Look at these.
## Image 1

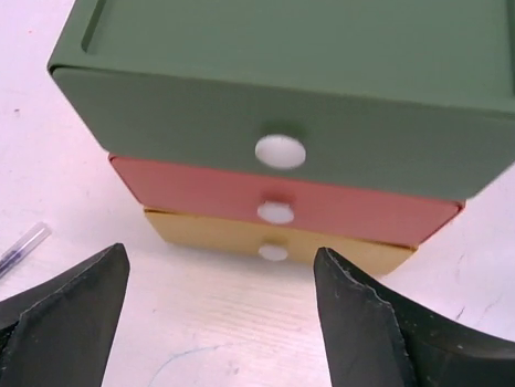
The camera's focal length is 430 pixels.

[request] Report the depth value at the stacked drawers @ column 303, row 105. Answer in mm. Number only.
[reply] 163
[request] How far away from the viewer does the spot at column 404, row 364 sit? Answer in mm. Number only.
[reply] 73
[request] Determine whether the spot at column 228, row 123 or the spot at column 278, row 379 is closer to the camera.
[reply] spot at column 228, row 123
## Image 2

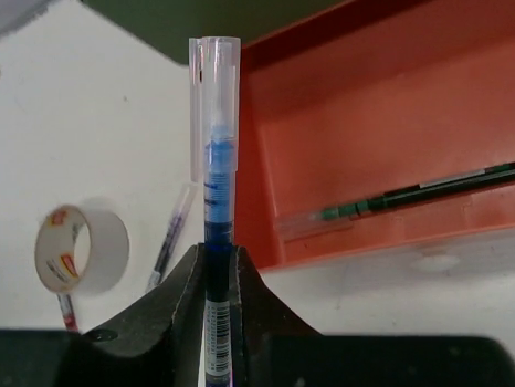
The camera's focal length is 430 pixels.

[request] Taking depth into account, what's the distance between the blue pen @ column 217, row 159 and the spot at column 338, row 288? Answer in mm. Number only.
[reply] 208
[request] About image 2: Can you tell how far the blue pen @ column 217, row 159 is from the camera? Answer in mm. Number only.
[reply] 136
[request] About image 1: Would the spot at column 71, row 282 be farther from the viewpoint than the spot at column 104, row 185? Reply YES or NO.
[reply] NO
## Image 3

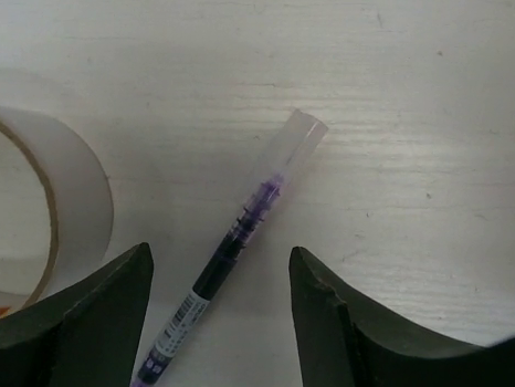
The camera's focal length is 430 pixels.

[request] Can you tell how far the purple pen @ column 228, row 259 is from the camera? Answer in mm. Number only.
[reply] 171
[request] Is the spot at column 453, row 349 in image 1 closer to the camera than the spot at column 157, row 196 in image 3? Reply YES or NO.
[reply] YES
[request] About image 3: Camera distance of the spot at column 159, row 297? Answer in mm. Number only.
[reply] 180
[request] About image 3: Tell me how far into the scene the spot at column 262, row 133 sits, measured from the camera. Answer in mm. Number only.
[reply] 174
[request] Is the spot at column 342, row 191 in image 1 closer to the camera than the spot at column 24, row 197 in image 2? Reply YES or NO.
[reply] YES
